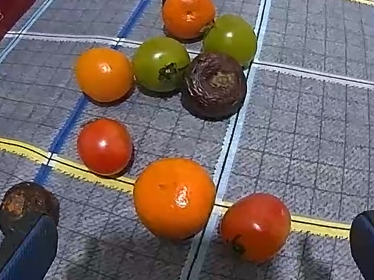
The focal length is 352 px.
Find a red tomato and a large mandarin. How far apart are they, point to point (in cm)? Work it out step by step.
Red tomato: pixel (255, 227), depth ≈ 14.6 cm
Large mandarin: pixel (174, 197), depth ≈ 15.3 cm
Gap across the image ≈ 3.8 cm
Depth gap = 15.3 - 14.6 = 0.7 cm
Total distance = √(gap across the image² + depth gap²) = √(3.8² + 0.7²) = 3.9 cm
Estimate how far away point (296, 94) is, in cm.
22.6
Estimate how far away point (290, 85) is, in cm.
23.0
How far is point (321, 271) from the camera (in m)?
0.156
